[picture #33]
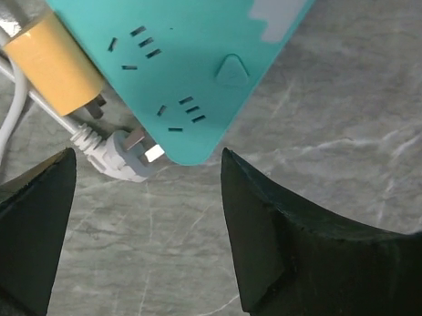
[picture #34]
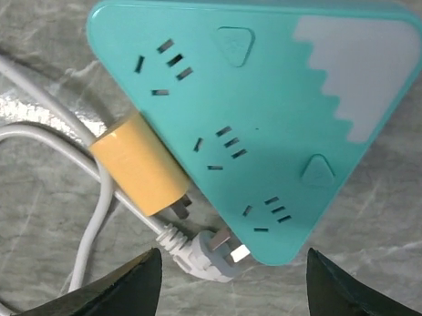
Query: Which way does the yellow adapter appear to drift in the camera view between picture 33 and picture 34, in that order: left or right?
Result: right
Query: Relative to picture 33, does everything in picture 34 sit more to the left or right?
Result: right
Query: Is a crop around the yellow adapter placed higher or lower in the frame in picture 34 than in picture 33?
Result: lower
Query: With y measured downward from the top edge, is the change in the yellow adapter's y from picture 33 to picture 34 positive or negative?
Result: positive
